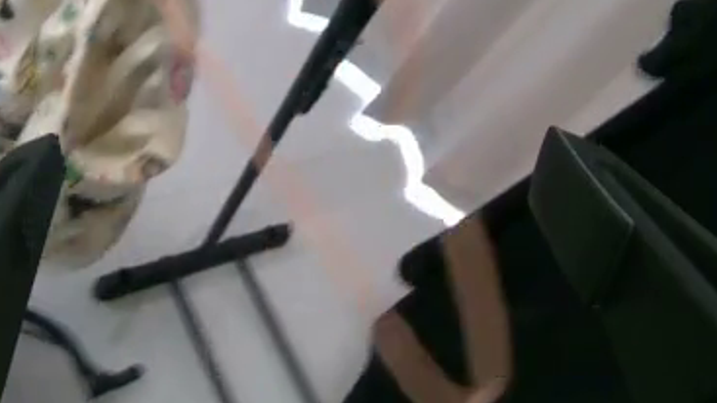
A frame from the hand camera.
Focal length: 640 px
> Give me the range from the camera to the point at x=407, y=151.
Estimated at 1.52 meters.
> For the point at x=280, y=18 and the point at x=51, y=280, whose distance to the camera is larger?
The point at x=280, y=18.
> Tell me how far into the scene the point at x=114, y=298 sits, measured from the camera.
Maybe 1.03 meters.
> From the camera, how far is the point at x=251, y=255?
I'd say 1.22 meters.
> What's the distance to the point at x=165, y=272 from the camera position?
The camera is 1.09 meters from the point at x=165, y=272.
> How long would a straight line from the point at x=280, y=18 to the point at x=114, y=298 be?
Just about 0.86 meters.
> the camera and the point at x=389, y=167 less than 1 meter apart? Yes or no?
no
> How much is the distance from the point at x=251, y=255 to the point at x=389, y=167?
I'd say 0.43 meters.
